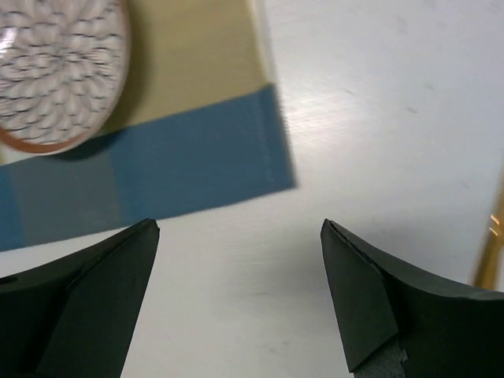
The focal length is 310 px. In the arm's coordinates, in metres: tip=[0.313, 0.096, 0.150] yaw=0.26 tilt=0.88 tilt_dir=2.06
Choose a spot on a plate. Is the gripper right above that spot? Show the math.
Plate: at (65, 47)
Where the gripper would land: (285, 207)
Gap right in the image: about -0.234 m
Gap up in the image: about 0.163 m
Image right, in the arm's axes = (cos(yaw), sin(yaw)) = (cos(0.26), sin(0.26)) = (0.966, 0.257)
Image up, in the arm's axes = (-sin(yaw), cos(yaw)) = (-0.257, 0.966)
Move = gap right * image right + gap up * image up = -0.234 * (0.966, 0.257) + 0.163 * (-0.257, 0.966) = (-0.268, 0.097) m
Target = tip + move = (0.313, 0.096) + (-0.268, 0.097) = (0.045, 0.193) m
Length of the move = sqrt((-0.268)^2 + 0.097^2) = 0.285 m
Lined up (within 0.02 m)? 0.285 >= 0.02, so no
